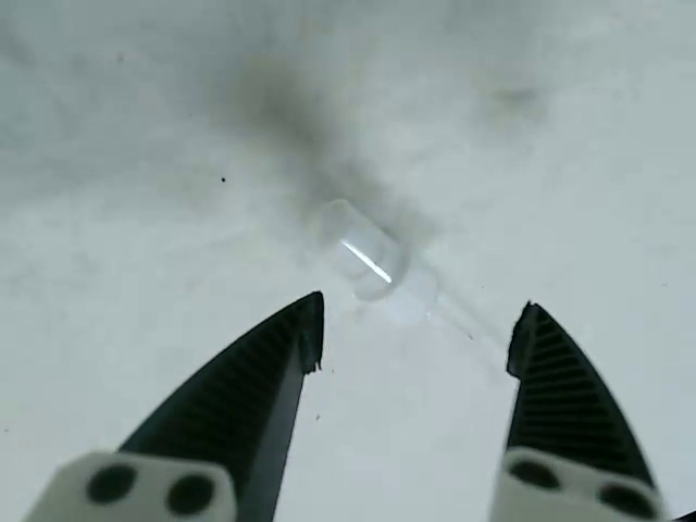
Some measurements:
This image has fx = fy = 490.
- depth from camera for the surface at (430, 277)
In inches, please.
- 7.8 in.
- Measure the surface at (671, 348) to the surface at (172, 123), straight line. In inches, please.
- 12.1 in.
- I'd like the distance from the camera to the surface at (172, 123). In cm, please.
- 13.1 cm.
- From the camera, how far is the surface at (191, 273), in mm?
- 161 mm.
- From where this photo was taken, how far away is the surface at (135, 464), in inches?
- 3.0 in.
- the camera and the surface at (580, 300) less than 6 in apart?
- No.
